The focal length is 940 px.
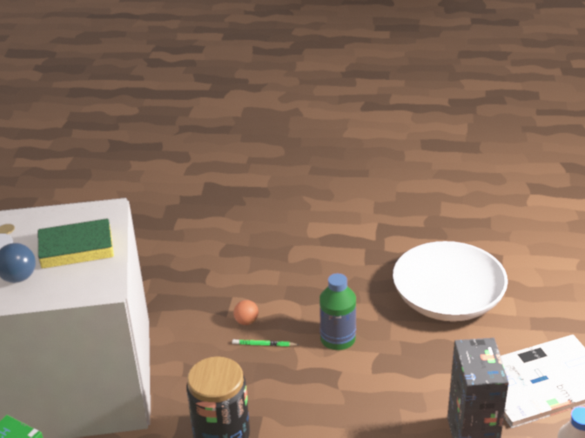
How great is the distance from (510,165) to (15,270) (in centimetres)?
111.0

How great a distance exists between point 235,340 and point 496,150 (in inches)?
31.10

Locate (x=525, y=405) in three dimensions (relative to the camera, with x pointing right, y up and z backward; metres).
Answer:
(0.355, -0.285, -1.439)

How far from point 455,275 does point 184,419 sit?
1.845 feet

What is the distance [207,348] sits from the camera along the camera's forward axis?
5.188ft

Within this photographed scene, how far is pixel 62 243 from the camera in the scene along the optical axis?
1361mm

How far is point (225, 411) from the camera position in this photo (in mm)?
1341

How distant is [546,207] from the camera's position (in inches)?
73.68

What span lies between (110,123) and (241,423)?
1.027m

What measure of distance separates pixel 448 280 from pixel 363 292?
156 mm

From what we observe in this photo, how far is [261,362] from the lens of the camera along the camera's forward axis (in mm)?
1551

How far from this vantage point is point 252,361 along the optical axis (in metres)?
1.553

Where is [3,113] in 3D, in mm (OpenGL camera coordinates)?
(-689, 252, -2246)

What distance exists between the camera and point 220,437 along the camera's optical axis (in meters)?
1.370

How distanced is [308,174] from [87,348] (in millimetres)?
787

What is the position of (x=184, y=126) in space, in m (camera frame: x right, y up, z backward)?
(-0.250, 0.214, -2.169)

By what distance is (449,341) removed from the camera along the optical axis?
1.576 m

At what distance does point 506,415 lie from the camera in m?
1.436
